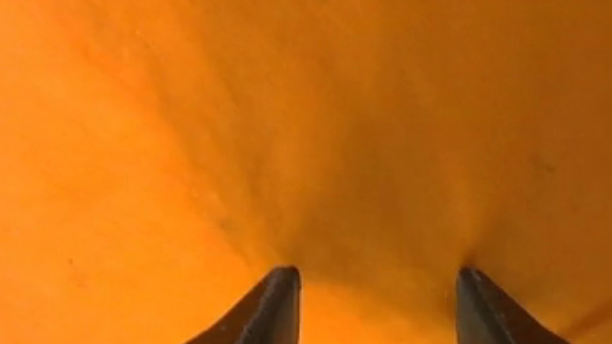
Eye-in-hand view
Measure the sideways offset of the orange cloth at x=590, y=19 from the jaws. Right: 35 mm
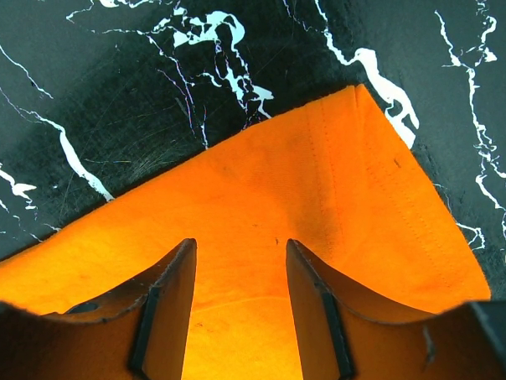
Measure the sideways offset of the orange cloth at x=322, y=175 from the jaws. Right: 39 mm
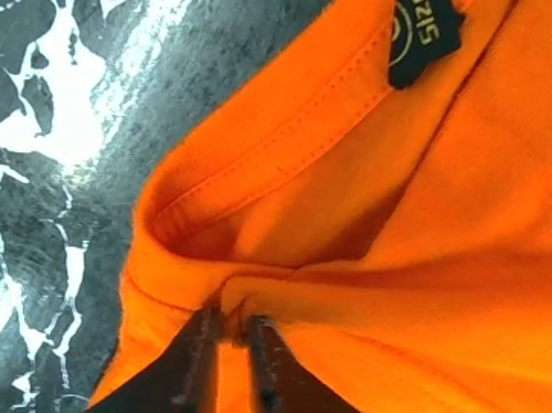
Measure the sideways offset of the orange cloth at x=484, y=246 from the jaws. Right: 55 mm
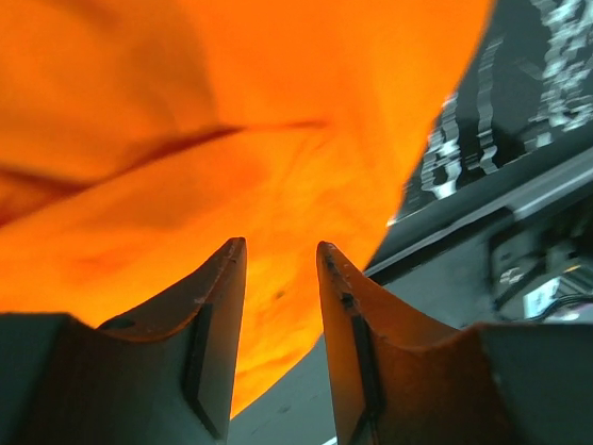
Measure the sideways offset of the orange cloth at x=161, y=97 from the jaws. Left: 44 mm
